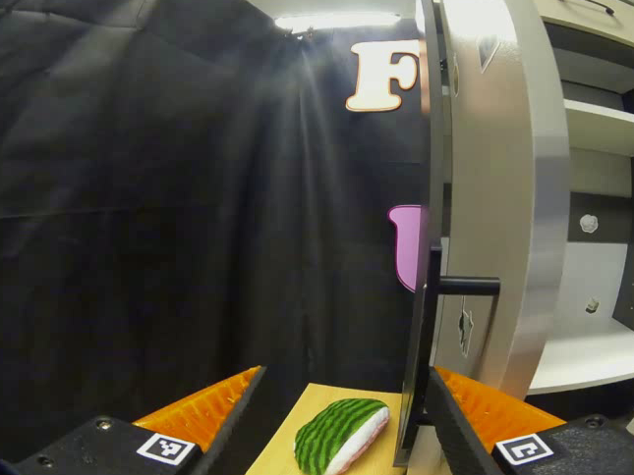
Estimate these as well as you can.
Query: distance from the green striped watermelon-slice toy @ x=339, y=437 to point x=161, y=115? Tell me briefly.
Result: About 73.0 cm apart.
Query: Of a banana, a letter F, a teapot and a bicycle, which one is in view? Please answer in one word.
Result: F
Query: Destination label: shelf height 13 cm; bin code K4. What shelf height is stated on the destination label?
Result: The stated shelf height is 13 cm.
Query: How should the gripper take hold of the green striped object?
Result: It should close gently around the sides of the object, so as not to squash it or strike the nearby door.
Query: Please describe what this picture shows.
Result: A gripper with orange fingers faces an open door with a black handle, beside a green striped object on a yellow surface, with dark fabric and decorative letters behind and shelves to the right.
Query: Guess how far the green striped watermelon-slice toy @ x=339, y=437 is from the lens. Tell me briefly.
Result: Somewhere near 43.8 cm.
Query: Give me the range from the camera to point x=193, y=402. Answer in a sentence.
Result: I'd estimate 10.2 cm.
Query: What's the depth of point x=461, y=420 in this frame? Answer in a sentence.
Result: It's 8.3 cm away.
